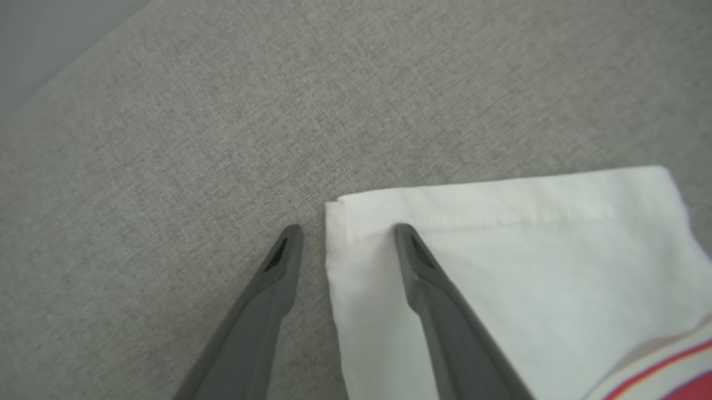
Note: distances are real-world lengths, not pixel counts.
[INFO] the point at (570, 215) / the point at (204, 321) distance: 14.0 centimetres
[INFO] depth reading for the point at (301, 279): 9.9 centimetres
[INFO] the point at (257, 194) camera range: 10.1 centimetres
